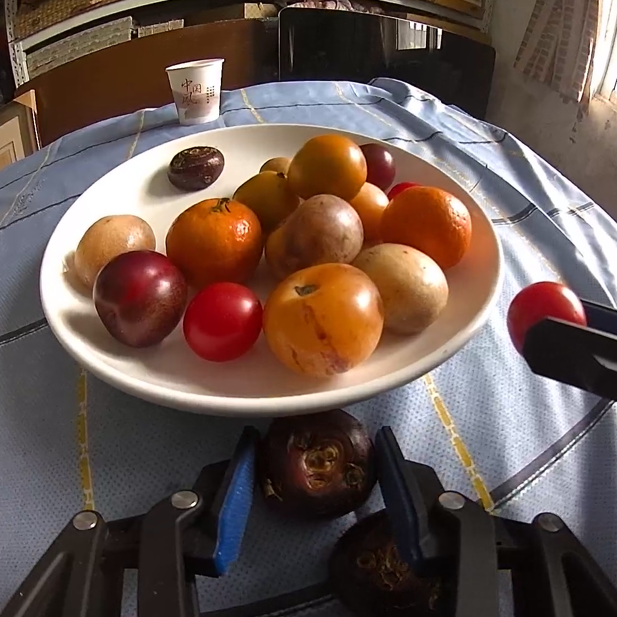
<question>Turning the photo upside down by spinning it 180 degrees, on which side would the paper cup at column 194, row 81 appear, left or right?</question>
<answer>right</answer>
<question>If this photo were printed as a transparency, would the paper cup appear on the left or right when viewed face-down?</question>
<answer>right</answer>
